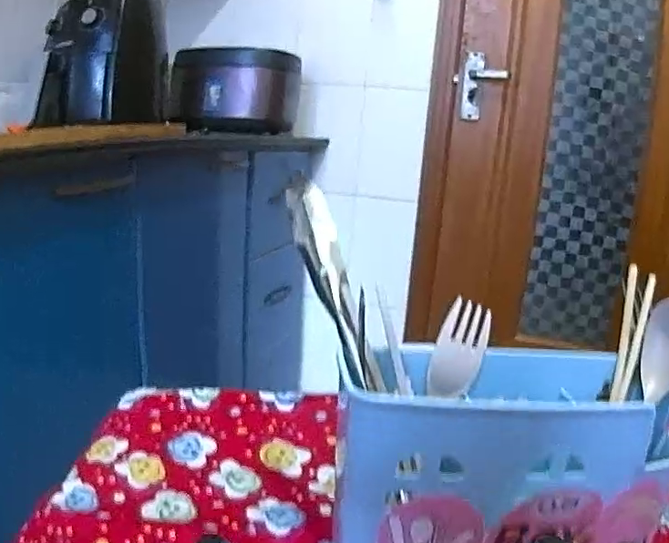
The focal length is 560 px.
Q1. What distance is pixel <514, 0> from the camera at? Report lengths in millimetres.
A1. 1259 mm

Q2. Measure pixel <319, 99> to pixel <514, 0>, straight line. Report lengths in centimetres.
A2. 57.0 cm

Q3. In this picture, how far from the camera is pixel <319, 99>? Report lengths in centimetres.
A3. 147.6 cm

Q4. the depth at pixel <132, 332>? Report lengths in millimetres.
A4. 808 mm

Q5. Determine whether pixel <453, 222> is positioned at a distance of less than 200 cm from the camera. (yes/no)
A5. yes

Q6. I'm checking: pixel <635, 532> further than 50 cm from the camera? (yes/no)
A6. no

